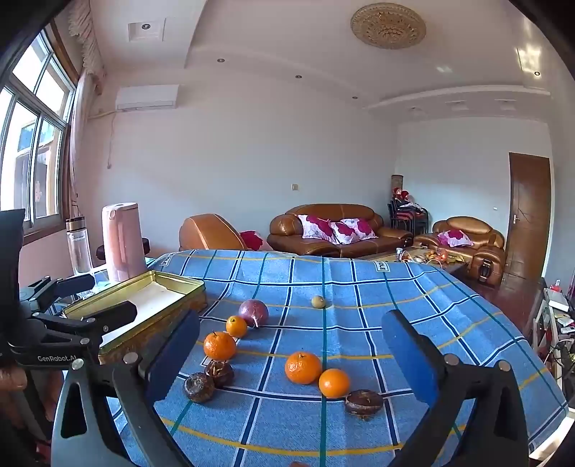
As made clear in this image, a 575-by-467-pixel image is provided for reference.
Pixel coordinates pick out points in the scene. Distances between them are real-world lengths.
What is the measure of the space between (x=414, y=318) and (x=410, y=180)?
4512 mm

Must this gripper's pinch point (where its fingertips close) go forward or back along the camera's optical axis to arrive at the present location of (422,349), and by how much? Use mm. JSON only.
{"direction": "back", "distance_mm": 56}

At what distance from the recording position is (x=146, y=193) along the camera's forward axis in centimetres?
213.5

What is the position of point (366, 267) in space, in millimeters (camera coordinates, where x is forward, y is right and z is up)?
(537, 195, -52)

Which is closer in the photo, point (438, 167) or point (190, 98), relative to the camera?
point (190, 98)

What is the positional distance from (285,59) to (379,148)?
8.655 feet

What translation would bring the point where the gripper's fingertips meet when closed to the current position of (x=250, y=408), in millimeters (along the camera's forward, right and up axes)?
(72, -47, -149)

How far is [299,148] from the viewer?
304.3cm

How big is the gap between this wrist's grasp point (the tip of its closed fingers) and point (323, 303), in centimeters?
33.3

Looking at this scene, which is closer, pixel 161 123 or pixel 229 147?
pixel 161 123

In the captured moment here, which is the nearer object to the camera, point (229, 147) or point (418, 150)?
point (229, 147)

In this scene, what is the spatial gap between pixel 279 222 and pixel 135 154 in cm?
205.7

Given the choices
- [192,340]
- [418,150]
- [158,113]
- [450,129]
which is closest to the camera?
[192,340]

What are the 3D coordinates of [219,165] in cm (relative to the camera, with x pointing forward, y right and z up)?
(252.4, -88.3, 102.7)

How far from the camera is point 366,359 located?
0.936 feet

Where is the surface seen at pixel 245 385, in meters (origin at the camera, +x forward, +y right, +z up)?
(0.238, -0.056, -0.177)

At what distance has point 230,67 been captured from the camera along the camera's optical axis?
217.4 centimetres

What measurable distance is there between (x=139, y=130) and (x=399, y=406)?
299.7 cm

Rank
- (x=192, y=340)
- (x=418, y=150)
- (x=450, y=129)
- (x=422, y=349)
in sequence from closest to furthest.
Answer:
1. (x=422, y=349)
2. (x=192, y=340)
3. (x=450, y=129)
4. (x=418, y=150)

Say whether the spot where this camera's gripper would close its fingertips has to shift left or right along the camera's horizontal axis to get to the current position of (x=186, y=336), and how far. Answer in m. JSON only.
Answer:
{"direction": "left", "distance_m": 0.052}

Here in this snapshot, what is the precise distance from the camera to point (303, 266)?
1.826ft

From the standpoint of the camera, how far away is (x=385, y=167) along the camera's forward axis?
4083mm

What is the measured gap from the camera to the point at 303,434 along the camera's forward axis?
0.168 meters

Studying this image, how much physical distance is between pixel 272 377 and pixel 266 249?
1.989m

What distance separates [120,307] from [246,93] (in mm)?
3181

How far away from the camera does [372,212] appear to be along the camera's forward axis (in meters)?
3.600

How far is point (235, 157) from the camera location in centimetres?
260.7
